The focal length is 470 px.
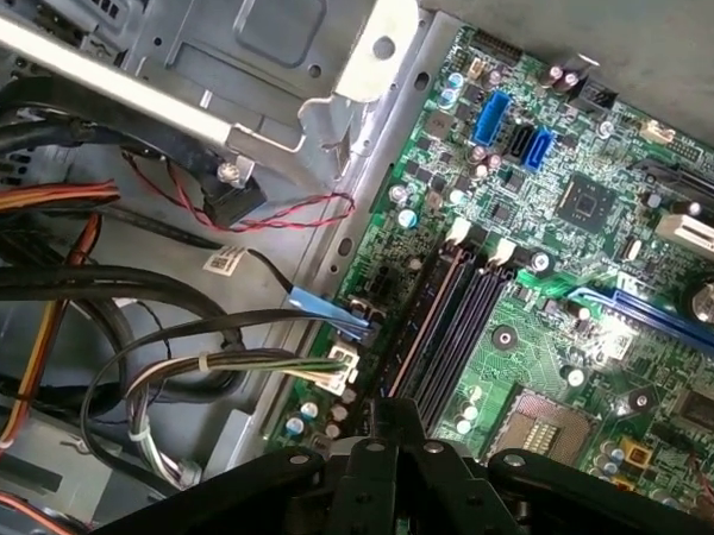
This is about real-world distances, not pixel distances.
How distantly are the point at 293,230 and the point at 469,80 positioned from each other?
104 mm

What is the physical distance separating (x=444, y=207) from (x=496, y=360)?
0.076 metres

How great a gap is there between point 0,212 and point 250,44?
0.411ft

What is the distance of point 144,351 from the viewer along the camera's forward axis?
224 mm

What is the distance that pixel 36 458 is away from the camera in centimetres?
17.4

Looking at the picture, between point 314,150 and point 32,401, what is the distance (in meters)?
0.145

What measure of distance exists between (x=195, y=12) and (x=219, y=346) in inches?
6.14

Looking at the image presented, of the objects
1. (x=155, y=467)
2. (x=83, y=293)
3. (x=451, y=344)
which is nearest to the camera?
(x=83, y=293)

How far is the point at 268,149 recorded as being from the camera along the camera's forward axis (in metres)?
0.084

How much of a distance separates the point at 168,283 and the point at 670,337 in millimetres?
228

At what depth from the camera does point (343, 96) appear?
0.069m

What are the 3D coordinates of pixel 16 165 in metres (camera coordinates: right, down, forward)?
(-0.150, -0.045, 0.207)

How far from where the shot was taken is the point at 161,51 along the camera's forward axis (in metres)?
0.216

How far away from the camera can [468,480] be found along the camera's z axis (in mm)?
96

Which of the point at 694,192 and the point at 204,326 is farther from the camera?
the point at 694,192

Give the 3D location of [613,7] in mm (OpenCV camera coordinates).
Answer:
(86, -87, 155)

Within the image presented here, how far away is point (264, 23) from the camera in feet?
0.711

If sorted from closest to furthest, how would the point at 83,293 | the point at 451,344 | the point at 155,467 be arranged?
the point at 83,293 < the point at 155,467 < the point at 451,344

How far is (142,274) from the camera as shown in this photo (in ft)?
0.576

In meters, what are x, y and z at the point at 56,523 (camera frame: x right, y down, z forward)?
(-0.135, 0.115, 0.210)

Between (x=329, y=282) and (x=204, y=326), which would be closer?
(x=204, y=326)

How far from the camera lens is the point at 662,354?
22.2 centimetres
